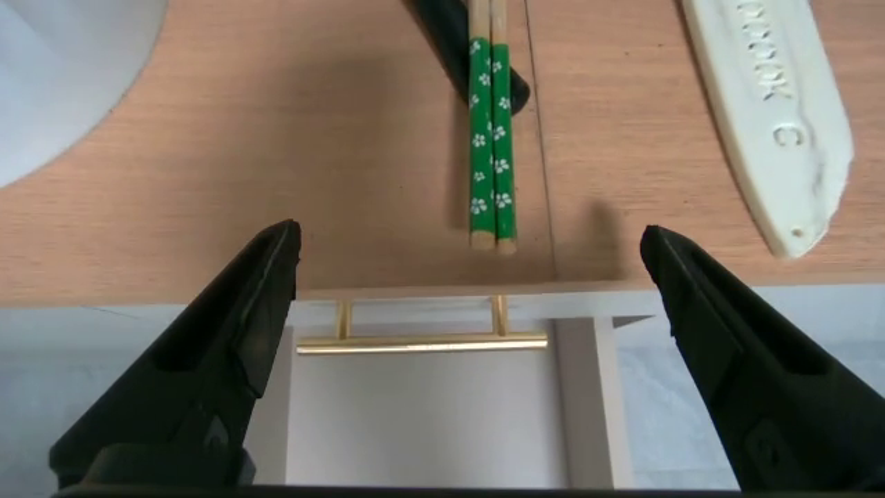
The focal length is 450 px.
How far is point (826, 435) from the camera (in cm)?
6.4
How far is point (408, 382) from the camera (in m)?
0.54
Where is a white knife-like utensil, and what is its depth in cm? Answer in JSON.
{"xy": [768, 118], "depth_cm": 17.0}
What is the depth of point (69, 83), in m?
0.15
